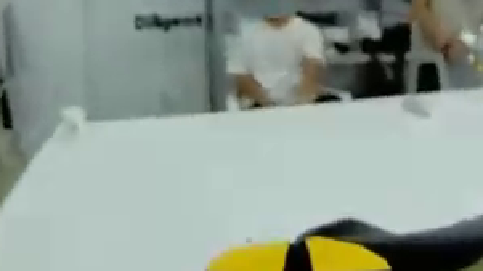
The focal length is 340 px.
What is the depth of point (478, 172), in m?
0.707
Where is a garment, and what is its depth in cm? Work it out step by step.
Location: (268, 53)
Edges: (258, 80), (297, 16)
Size in pixels = √((297 − 258)² + (80 − 16)²) = 75 px
Physical size ≈ 37.7 cm
Depth = focal length × physical size / size in pixels = 340 × 37.7 / 75 = 170.9 cm
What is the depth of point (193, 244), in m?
0.478
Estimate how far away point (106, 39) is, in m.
2.354
